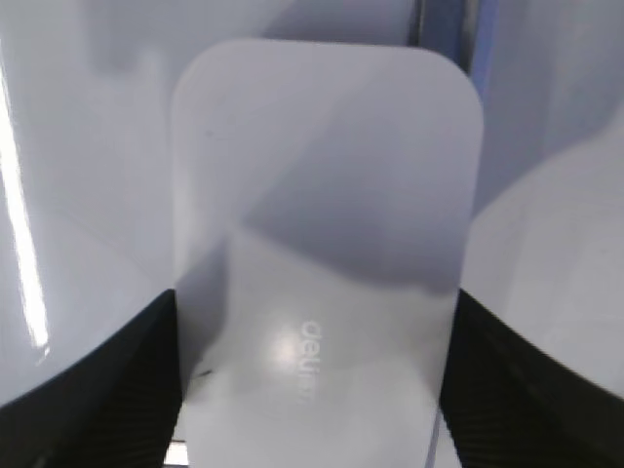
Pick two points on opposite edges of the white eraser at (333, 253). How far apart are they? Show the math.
Actual size ≈ 6.1 cm
Endpoints: (176, 253), (463, 253)
Apparent size = 463 - 176 = 287 px
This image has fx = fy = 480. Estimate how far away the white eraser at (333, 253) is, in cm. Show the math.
Distance from the camera = focal length · actual size / apparent size = 480 · 6.1 / 287 = 10.2 cm
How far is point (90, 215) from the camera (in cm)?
14.3
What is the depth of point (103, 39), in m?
0.125
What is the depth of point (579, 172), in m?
0.138
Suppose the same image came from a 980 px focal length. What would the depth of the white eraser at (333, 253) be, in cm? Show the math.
Distance from the camera = focal length · actual size / apparent size = 980 · 6.1 / 287 = 20.8 cm
